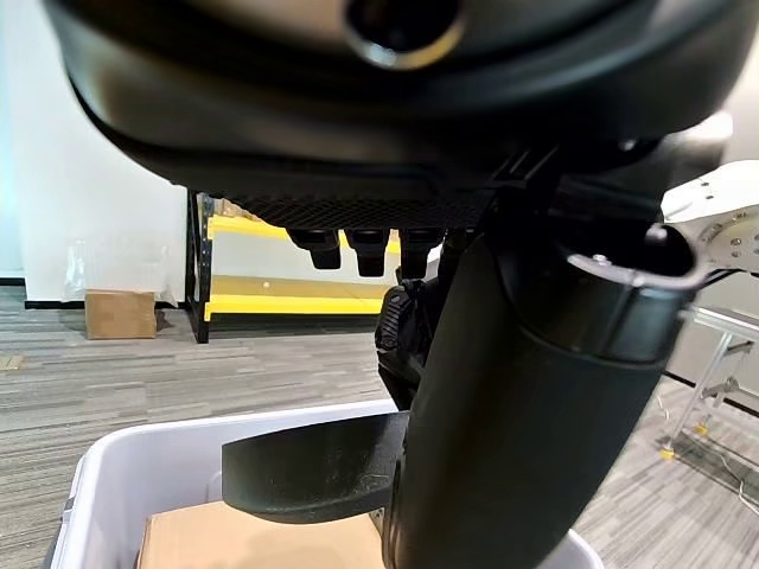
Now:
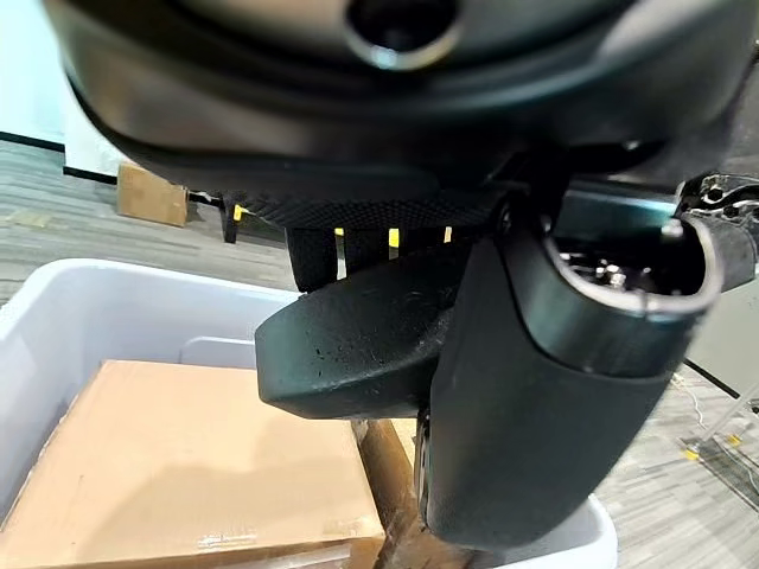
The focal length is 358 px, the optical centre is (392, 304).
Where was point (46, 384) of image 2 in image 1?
[112, 555]
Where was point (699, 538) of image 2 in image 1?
[692, 534]
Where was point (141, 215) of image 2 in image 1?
[112, 334]
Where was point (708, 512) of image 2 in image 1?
[695, 506]
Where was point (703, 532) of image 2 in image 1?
[695, 527]
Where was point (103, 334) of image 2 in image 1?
[141, 491]
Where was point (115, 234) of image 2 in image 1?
[90, 361]
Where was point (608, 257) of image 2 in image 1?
on the gripper
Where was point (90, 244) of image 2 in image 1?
[68, 378]
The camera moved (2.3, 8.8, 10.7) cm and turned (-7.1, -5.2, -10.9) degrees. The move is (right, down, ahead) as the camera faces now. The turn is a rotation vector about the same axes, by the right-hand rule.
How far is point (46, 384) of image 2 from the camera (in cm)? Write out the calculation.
Same point in image 1: (112, 555)
Lens distortion: small
With the camera's turn undone = (112, 555) rotated by (7.1, 5.2, 10.9) degrees = (144, 435)
Shift in x = 144 - 46 = 98 px
Pixels from centre = 144 - 392 = -248 px
Depth = (focal length · move right - pixels from centre · move ahead) / shift = (358 · 2.3 - (-248) · 10.7) / 98 = (823.4 - (-2653.6)) / 98 = 3477 / 98 = 35.5 cm
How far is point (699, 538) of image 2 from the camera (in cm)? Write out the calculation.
Same point in image 1: (692, 534)
Lens distortion: small
With the camera's turn undone = (692, 534) rotated by (7.1, 5.2, 10.9) degrees = (678, 544)
Shift in x = 678 - 699 = -21 px
Pixels from centre = 678 - 392 = 286 px
Depth = (focal length · move right - pixels from centre · move ahead) / shift = (358 · 2.3 - 286 · 10.7) / (-21) = (823.4 - 3060.2) / (-21) = -2236.8 / (-21) = 106.5 cm
